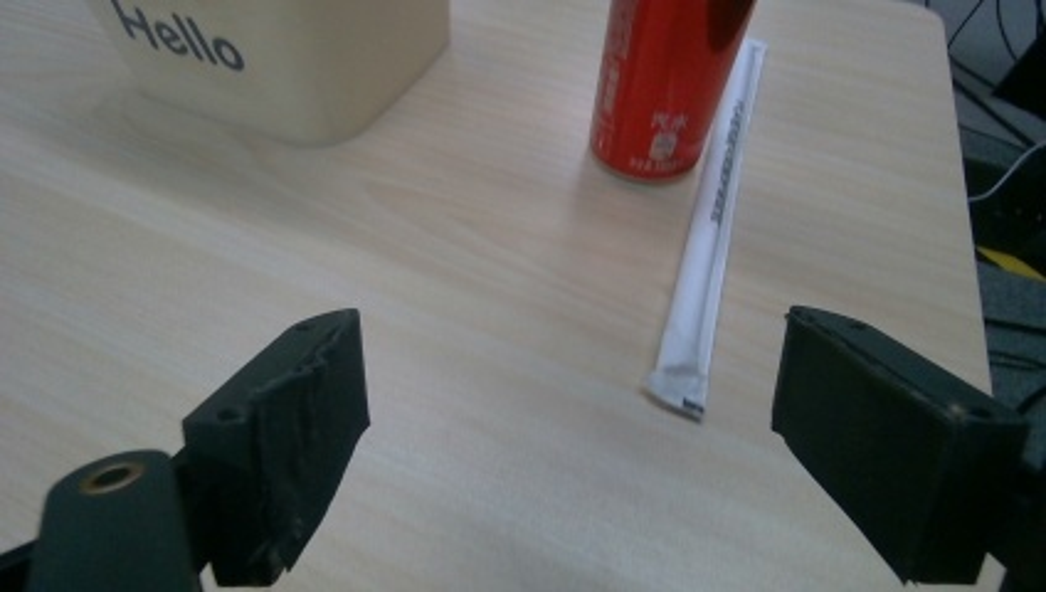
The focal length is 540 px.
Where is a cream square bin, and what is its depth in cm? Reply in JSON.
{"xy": [289, 67], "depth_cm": 23.5}
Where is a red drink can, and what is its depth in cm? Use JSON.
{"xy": [674, 38], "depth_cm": 20.8}
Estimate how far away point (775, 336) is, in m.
0.22
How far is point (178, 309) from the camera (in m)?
0.21
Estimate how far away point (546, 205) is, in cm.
25.3
